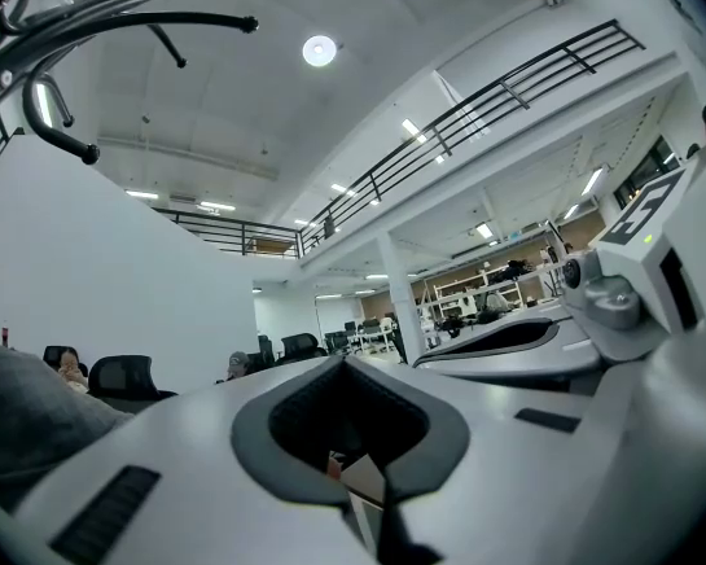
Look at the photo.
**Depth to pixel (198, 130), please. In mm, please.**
3089

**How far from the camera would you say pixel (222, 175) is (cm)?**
455.3

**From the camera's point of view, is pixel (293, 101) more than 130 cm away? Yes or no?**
Yes.

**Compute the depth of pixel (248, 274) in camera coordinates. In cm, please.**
233.7

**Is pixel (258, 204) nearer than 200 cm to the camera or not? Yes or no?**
No.

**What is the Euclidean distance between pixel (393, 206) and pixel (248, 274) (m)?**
2.303

